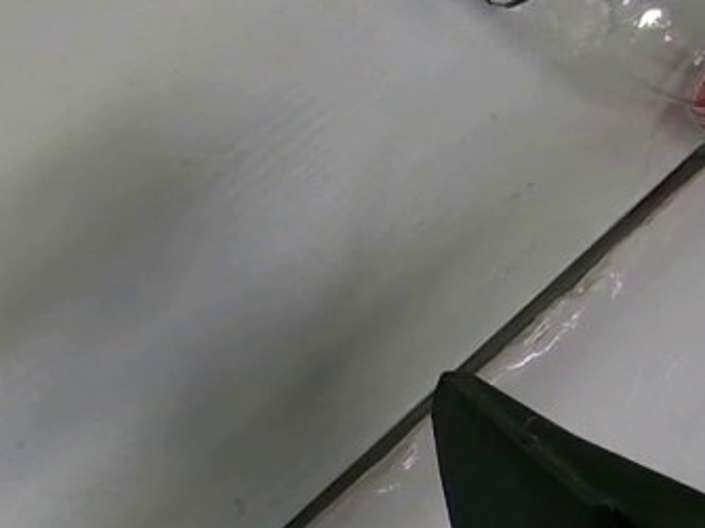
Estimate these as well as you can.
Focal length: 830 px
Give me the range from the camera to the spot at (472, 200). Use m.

Around 0.286 m.

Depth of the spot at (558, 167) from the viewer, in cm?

That's 30.1 cm.

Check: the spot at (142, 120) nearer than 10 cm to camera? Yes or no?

No

